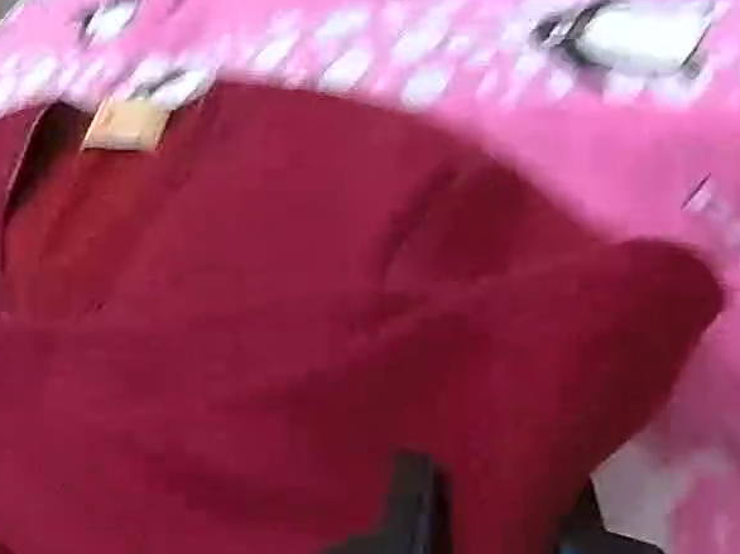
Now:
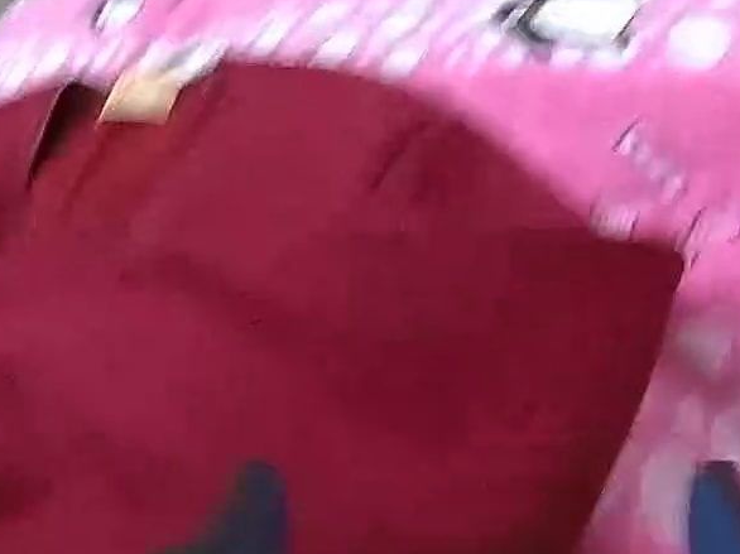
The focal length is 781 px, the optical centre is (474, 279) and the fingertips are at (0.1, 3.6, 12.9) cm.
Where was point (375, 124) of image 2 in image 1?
[399, 164]
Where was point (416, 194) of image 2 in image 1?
[451, 257]
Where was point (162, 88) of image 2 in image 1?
[151, 112]
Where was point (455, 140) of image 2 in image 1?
[495, 189]
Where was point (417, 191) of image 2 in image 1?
[452, 252]
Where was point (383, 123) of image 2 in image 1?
[408, 163]
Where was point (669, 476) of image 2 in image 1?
out of view
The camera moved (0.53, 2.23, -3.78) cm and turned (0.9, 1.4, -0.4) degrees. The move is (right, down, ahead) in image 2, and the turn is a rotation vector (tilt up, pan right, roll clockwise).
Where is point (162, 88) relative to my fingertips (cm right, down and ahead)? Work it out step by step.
Same point in image 1: (151, 112)
Lens distortion: too large to triangulate
Depth by eye ≈ 28.8 cm
Right of the camera ≈ -12.5 cm
Down from the camera ≈ -7.6 cm
Offset = (right, down, depth) - fingertips = (-12.5, -7.6, 28.8) - (0.1, 3.6, 12.9) = (-12.6, -11.2, 15.9) cm
Between the fingers? no
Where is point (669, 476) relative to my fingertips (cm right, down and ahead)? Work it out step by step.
Same point in image 1: out of view, so can't triangulate
Depth by eye ≈ 17.3 cm
Right of the camera ≈ 4.5 cm
Down from the camera ≈ 4.6 cm
Offset = (right, down, depth) - fingertips = (4.5, 4.6, 17.3) - (0.1, 3.6, 12.9) = (4.4, 1.0, 4.4) cm
Between the fingers? no
